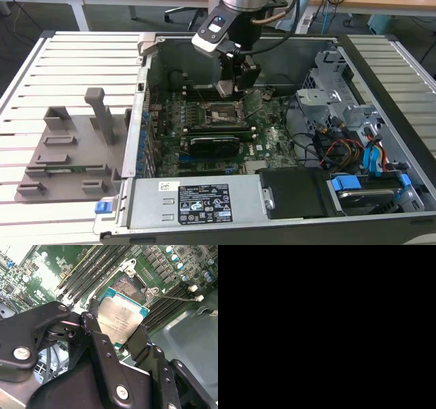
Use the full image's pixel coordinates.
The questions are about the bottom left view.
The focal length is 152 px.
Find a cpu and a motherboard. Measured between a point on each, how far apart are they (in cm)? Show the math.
Cpu: pixel (119, 321), depth ≈ 14.1 cm
Motherboard: pixel (49, 278), depth ≈ 22.6 cm
Gap in the image plane ≈ 11.8 cm
Depth gap = 22.6 - 14.1 = 8.5 cm
Total distance = √(gap in the image plane² + depth gap²) = √(11.8² + 8.5²) = 14.5 cm
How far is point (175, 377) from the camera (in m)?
0.107
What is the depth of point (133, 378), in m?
0.081
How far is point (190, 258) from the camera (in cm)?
21.6
